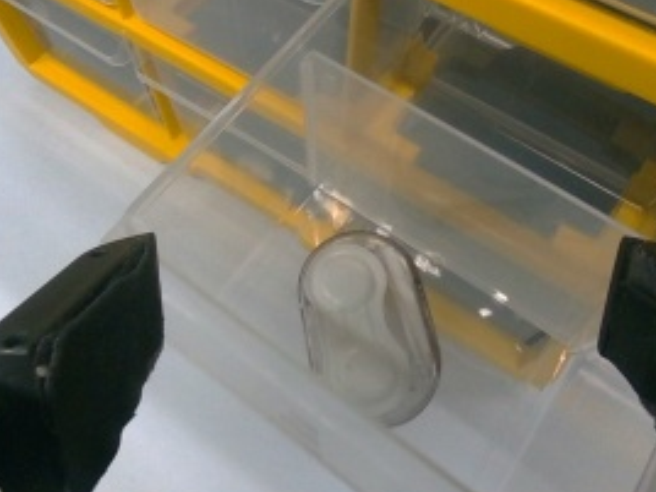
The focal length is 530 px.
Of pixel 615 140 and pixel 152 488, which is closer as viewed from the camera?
pixel 615 140

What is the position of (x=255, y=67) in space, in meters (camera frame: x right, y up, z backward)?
(-0.030, 0.075, -0.222)

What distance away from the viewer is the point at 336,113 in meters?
0.160

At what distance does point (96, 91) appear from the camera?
34.8 centimetres

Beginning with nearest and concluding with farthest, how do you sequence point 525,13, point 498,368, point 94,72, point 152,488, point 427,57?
point 525,13, point 427,57, point 152,488, point 498,368, point 94,72

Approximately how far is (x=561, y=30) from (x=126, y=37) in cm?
20.8

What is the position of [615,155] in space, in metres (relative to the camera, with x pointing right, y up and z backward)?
(0.117, 0.037, -0.216)

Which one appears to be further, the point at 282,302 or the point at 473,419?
the point at 282,302

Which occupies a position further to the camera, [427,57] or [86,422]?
[427,57]

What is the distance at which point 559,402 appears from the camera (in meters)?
0.295

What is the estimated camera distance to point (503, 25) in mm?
131

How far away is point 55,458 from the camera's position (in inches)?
2.55

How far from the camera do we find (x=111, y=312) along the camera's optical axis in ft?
0.247

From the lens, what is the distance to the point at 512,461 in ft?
0.928

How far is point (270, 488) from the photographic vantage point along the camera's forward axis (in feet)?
0.907

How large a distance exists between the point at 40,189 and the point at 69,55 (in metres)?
0.089

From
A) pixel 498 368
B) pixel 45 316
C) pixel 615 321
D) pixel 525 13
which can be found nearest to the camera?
pixel 45 316

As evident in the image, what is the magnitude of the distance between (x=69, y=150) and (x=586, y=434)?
36.3 cm

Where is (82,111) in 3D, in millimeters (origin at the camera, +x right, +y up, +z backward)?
(-174, 95, -372)

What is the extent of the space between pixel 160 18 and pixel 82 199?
0.511 feet

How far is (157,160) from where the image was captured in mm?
353

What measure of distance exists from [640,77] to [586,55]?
1.3 cm

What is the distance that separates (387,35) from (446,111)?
0.063 meters
